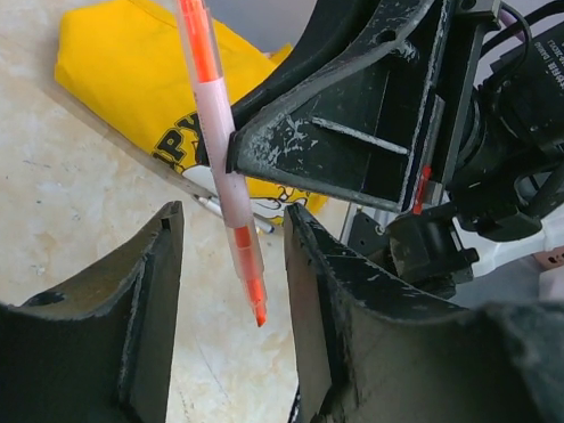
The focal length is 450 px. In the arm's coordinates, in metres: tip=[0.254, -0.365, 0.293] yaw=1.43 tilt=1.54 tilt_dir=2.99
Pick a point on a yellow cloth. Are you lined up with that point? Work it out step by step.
Yellow cloth: pixel (121, 64)
Going straight down, the gripper lands at: (235, 214)
Error right in the image ≈ -0.030 m
Error up in the image ≈ 0.288 m
Image right, in the arm's axes = (cos(yaw), sin(yaw)) = (cos(1.43), sin(1.43)) = (0.140, 0.990)
Image up, in the arm's axes = (-sin(yaw), cos(yaw)) = (-0.990, 0.140)
Move = error right · image right + error up · image up = -0.030 · (0.140, 0.990) + 0.288 · (-0.990, 0.140) = (-0.289, 0.011) m
New position = tip + move = (0.254, -0.365) + (-0.289, 0.011) = (-0.035, -0.354) m
Distance to move = √((-0.289)² + 0.011²) = 0.289 m
Lined up (within 0.02 m)? 0.289 ≥ 0.02, so no
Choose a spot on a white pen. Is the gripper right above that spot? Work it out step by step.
White pen: pixel (266, 225)
Going straight down, the gripper lands at: (235, 214)
Error right in the image ≈ 0.173 m
Error up in the image ≈ 0.177 m (measured parallel to the ground, though from here the point appears below the landing spot)
Image right, in the arm's axes = (cos(yaw), sin(yaw)) = (cos(1.43), sin(1.43)) = (0.140, 0.990)
Image up, in the arm's axes = (-sin(yaw), cos(yaw)) = (-0.990, 0.140)
Move = error right · image right + error up · image up = 0.173 · (0.140, 0.990) + 0.177 · (-0.990, 0.140) = (-0.151, 0.196) m
New position = tip + move = (0.254, -0.365) + (-0.151, 0.196) = (0.103, -0.169) m
Distance to move = √((-0.151)² + 0.196²) = 0.247 m
Lined up (within 0.02 m)? 0.247 ≥ 0.02, so no
